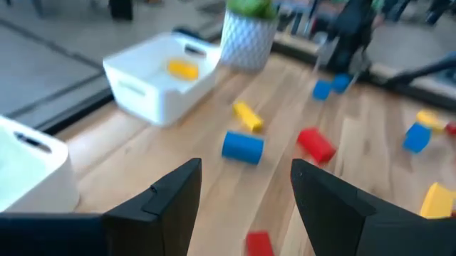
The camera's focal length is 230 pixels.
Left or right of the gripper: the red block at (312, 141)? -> Right
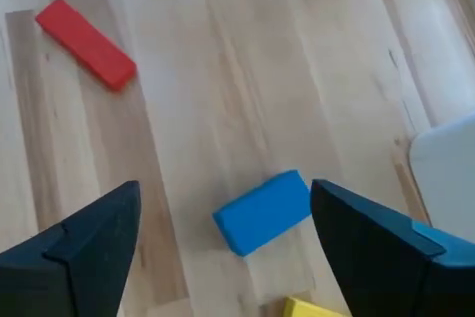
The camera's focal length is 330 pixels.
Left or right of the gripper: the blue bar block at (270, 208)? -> Right
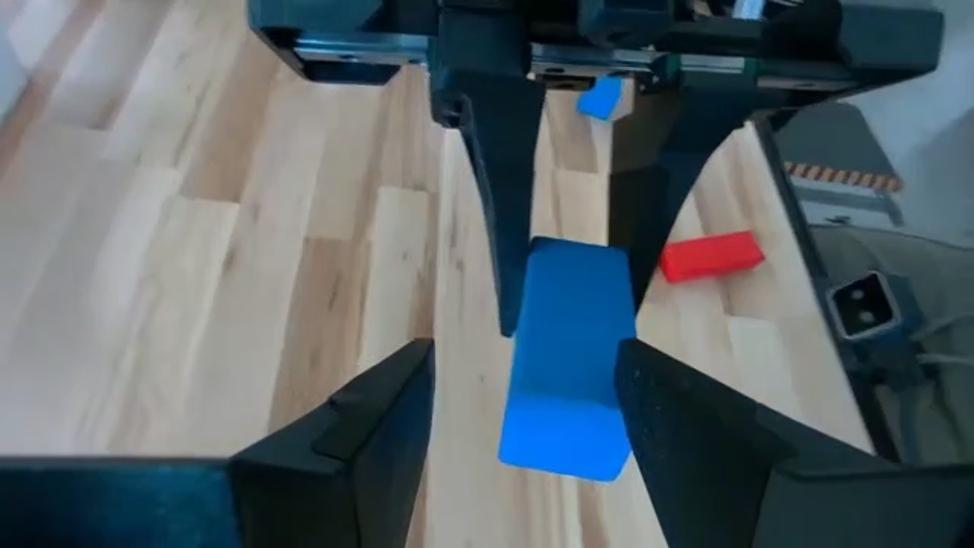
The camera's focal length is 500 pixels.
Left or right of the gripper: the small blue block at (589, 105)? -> Right
